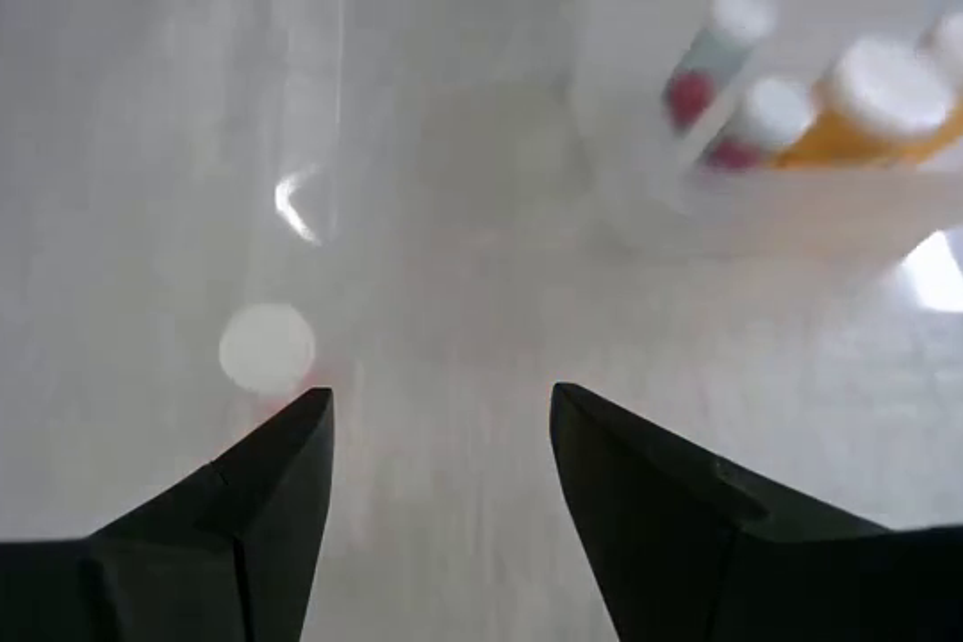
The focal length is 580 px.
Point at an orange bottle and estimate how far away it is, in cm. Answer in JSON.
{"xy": [885, 91], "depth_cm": 20.4}
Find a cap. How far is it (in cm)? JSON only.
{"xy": [778, 113], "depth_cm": 20.3}
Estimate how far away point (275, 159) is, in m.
0.251
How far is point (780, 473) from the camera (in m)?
0.212
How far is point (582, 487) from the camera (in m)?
0.101
